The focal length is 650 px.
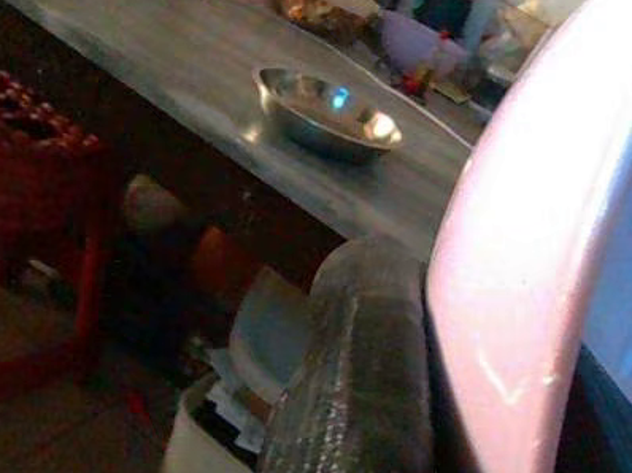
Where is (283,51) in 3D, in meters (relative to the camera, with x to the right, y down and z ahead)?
(-0.041, -0.242, 0.842)

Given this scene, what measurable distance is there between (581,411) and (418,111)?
825mm

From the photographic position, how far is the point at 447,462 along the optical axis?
2.47 inches

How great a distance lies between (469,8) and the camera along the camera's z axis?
1.113m

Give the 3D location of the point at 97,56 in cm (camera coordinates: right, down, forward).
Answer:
(-18.5, -15.5, 56.6)

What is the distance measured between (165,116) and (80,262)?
0.543 metres

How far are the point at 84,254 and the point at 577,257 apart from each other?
3.212 feet

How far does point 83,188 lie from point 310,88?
404mm

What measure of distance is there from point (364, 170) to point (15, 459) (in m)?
0.809

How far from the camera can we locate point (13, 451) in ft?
3.476

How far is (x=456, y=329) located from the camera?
0.066 metres

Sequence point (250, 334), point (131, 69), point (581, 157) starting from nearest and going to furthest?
point (581, 157) → point (131, 69) → point (250, 334)

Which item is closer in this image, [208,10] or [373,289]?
[373,289]

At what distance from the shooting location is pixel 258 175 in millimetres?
497

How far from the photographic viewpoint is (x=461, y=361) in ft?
0.210

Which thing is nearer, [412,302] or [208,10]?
[412,302]

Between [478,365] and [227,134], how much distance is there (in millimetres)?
479

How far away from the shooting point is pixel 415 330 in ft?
0.226

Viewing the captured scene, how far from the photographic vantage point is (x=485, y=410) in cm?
5.9

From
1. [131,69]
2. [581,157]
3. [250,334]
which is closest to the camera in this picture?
[581,157]

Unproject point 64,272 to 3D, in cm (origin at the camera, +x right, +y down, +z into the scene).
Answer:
(-38.0, 5.3, 101.6)

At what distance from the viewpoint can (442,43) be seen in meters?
1.026
